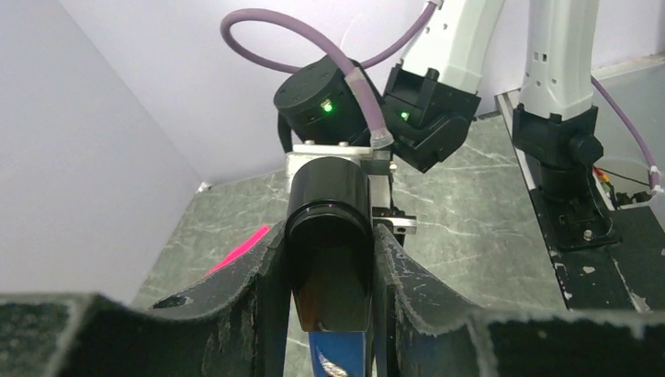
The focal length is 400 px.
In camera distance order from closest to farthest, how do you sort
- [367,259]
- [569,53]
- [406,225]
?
1. [367,259]
2. [406,225]
3. [569,53]

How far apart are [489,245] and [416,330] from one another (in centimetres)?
49.8

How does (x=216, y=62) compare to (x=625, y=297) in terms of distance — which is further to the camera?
(x=216, y=62)

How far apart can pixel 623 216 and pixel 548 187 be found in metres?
0.089

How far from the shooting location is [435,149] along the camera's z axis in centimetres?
33.3

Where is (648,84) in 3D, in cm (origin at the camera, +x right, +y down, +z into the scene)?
(51.2, -16.9, 61.2)

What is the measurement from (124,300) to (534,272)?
0.684 m

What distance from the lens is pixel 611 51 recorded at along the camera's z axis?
0.666 metres

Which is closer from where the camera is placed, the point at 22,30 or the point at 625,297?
the point at 625,297

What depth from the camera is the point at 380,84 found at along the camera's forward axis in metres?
0.764

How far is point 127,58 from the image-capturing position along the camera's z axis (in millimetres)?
809

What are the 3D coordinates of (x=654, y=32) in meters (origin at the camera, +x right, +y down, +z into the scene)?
(0.543, -0.263, 0.635)

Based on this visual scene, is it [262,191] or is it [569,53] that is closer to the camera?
[569,53]

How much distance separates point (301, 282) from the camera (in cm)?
12.8

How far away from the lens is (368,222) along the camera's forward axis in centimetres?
11.9

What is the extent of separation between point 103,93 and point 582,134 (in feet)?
2.702

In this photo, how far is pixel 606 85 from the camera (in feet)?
2.117

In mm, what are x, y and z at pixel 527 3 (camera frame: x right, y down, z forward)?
(325, -308, 639)

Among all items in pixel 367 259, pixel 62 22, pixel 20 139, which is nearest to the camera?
pixel 367 259

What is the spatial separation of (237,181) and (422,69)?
0.663m

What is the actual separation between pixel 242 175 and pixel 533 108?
70.9 cm

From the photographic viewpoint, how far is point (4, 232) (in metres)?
0.587

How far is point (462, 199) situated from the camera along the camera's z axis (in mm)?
595
